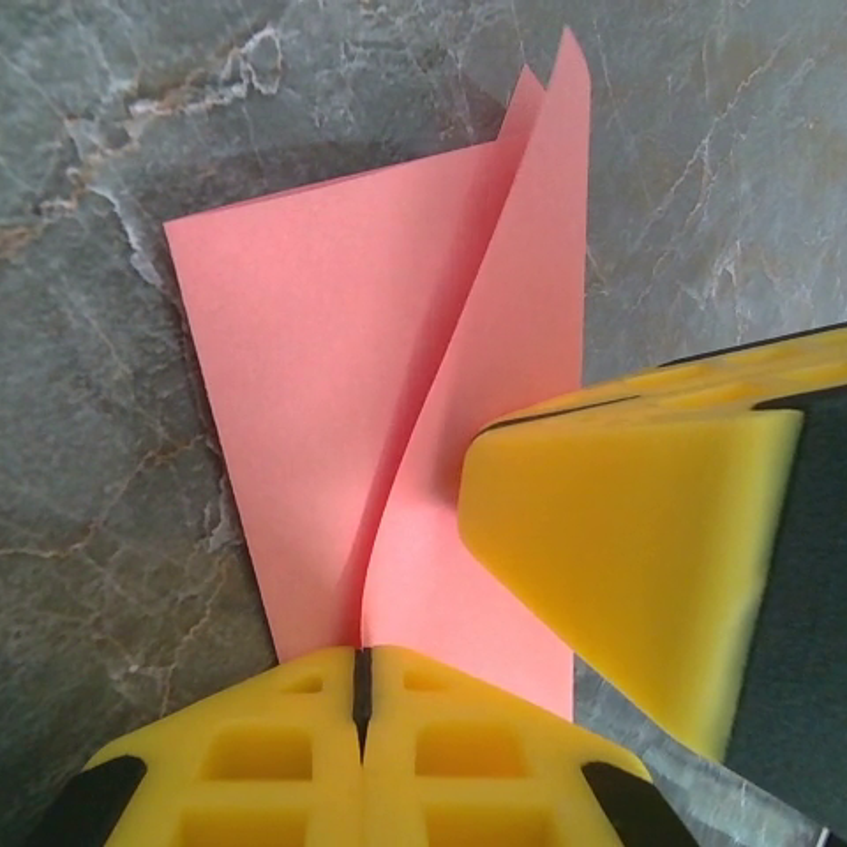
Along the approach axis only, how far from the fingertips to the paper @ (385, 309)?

About 16 mm

